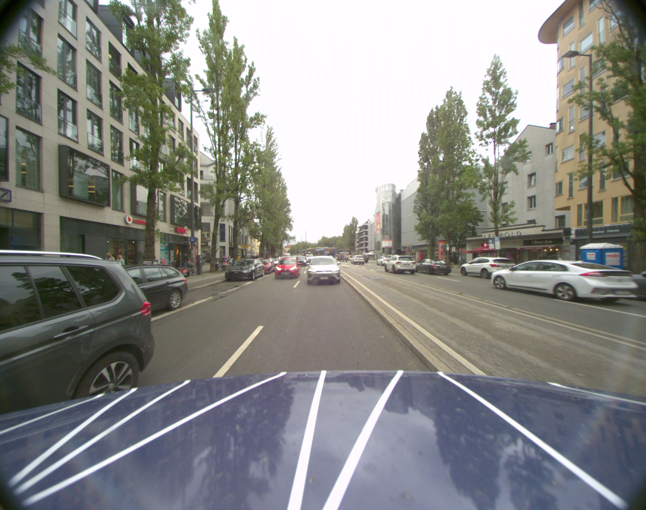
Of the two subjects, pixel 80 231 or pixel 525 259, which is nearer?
pixel 80 231

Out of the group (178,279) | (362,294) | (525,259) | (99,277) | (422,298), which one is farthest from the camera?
(525,259)

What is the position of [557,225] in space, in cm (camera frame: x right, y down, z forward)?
(2994, -405, 2905)

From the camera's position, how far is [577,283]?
756 cm

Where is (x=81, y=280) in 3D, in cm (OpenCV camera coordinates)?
(-236, 22, 221)

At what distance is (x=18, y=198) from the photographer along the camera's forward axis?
11712 millimetres

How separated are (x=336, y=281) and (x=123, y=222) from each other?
60.7ft

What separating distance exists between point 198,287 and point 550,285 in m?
15.8

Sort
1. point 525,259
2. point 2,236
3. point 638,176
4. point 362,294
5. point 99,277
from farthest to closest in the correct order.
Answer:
point 525,259 → point 638,176 → point 2,236 → point 362,294 → point 99,277

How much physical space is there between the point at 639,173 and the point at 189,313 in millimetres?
22056

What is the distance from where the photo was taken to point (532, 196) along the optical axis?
105 ft

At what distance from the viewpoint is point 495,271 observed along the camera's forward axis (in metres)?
15.5

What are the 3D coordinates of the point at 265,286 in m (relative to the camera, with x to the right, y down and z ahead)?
(-3.26, 1.64, 12.64)

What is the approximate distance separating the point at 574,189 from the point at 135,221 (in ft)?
130

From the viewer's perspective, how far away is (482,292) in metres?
10.3

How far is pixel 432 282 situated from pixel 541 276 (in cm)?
561

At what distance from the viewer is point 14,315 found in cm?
159

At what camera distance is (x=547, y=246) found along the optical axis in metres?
26.8

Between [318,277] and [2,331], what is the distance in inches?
391

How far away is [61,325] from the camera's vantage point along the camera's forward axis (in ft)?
6.11

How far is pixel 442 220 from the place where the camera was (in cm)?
3147

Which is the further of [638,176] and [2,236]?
[638,176]

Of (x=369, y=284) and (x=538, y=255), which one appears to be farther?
(x=538, y=255)
